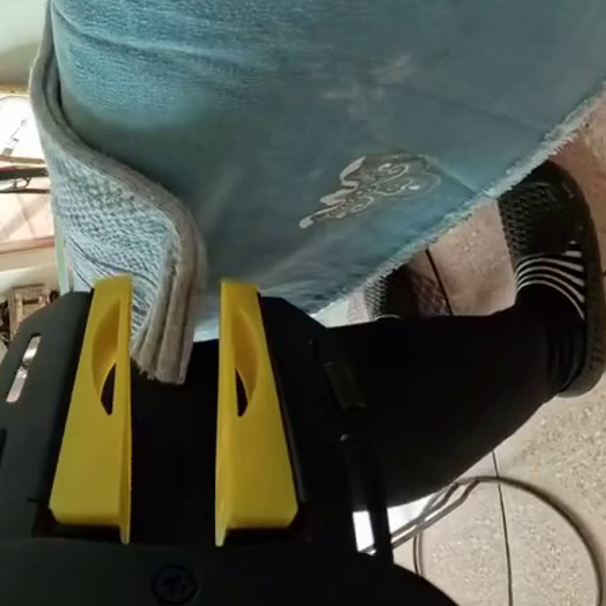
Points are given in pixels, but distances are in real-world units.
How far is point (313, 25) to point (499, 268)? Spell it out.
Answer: fifty centimetres
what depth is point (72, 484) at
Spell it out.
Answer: five centimetres
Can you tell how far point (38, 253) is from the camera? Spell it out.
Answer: one hundred ninety-six centimetres
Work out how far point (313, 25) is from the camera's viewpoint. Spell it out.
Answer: eleven centimetres
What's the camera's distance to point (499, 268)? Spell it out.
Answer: fifty-two centimetres
